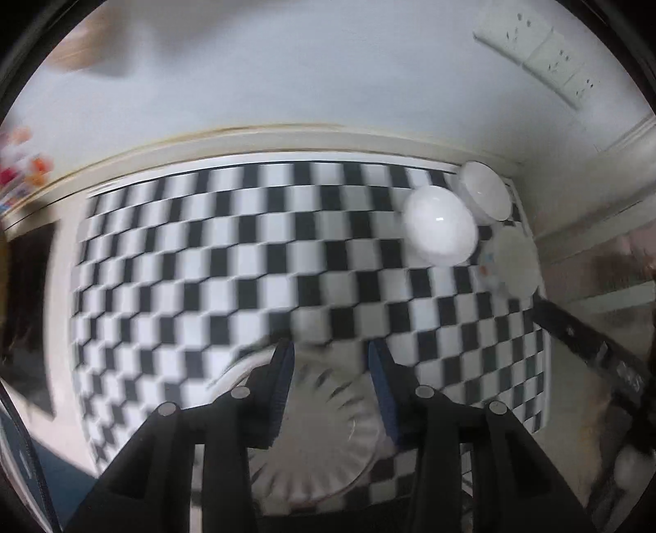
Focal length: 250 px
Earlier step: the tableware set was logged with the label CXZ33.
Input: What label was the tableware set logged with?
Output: The tableware set was logged with the label CXZ33.
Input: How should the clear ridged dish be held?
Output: Gently, by its rim.
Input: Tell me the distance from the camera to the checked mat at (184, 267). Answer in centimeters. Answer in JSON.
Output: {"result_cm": 30.1}
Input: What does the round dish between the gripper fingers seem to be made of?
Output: It seems to be made of clear glass or plastic.
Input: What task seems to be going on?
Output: The gripper seems to be picking up or placing tableware on a table.
